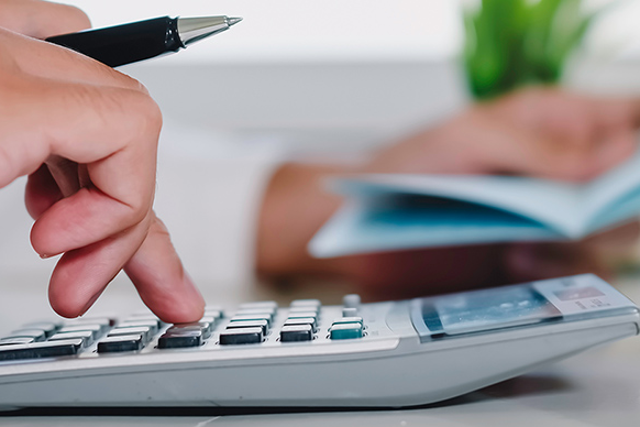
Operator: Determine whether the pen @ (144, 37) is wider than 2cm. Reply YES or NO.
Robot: NO
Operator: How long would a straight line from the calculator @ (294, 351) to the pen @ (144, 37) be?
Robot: Roughly 9cm in a straight line.
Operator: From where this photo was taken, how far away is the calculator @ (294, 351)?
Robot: Somewhere near 24cm.
